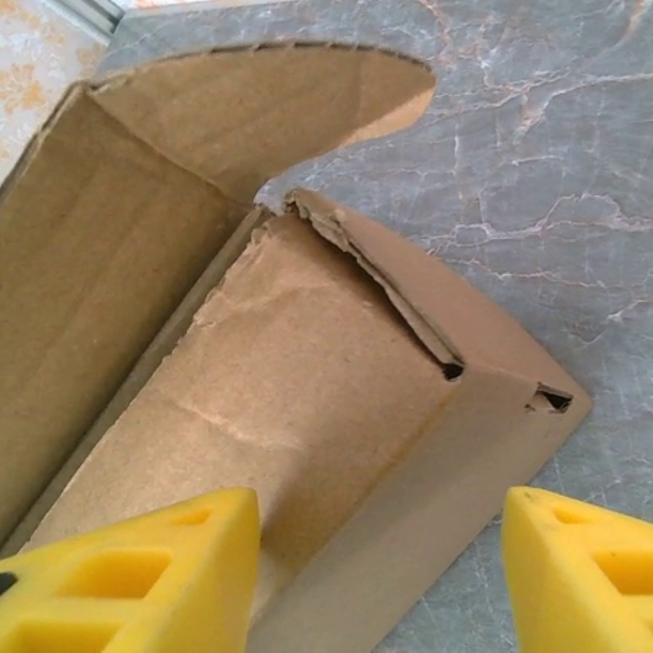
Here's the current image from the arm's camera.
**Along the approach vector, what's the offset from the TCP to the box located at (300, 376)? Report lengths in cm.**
Projected onto the approach axis, the distance from the fingertips to the box located at (300, 376) comes to 2.2 centimeters.

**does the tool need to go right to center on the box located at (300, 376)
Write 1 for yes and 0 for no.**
0

